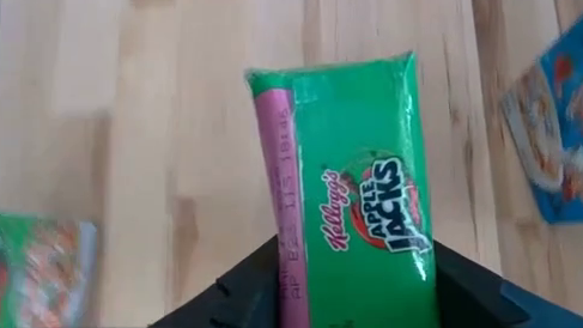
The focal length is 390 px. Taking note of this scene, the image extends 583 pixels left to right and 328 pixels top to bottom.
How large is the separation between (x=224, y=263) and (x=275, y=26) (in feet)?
0.477

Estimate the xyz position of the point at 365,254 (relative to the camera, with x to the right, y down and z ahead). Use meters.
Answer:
(0.016, 0.020, 0.082)

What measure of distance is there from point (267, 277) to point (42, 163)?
0.768 feet

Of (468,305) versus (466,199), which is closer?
(468,305)

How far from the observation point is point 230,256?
0.218 metres

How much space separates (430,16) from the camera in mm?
226

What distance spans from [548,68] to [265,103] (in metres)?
0.131

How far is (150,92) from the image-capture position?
0.250 m

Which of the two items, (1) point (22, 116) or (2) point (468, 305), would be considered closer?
(2) point (468, 305)

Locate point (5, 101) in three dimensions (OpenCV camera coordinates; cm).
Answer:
(-19.0, -4.1, 26.9)

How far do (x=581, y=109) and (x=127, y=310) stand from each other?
244mm

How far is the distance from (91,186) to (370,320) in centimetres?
21.6

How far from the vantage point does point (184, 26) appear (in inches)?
10.04

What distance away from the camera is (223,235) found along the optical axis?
221 millimetres

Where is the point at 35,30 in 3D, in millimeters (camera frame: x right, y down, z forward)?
(-174, -90, 276)

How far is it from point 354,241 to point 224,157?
159mm

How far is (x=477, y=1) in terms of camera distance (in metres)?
0.222

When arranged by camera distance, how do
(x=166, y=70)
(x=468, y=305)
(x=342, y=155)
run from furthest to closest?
(x=166, y=70), (x=342, y=155), (x=468, y=305)

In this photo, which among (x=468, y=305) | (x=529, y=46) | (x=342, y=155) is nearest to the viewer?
(x=468, y=305)

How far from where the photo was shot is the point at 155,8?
262 mm

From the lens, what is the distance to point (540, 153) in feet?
0.580

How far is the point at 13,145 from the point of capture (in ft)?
0.854

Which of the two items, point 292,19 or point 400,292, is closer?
point 400,292
